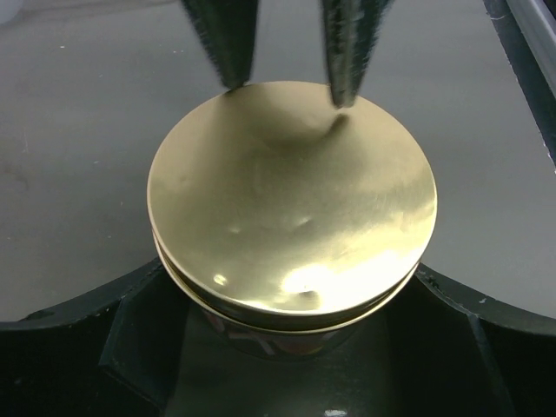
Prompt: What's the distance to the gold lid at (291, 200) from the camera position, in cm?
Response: Approx. 8.9 cm.

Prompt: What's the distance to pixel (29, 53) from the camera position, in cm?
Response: Approx. 24.1 cm.

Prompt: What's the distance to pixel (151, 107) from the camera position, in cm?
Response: Approx. 21.1 cm.

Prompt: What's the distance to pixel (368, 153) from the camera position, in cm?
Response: Approx. 9.8 cm.

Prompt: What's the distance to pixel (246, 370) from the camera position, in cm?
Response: Approx. 12.9 cm.

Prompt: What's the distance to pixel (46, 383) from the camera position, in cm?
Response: Approx. 6.1 cm.

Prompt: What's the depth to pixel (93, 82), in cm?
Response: Approx. 22.4 cm.

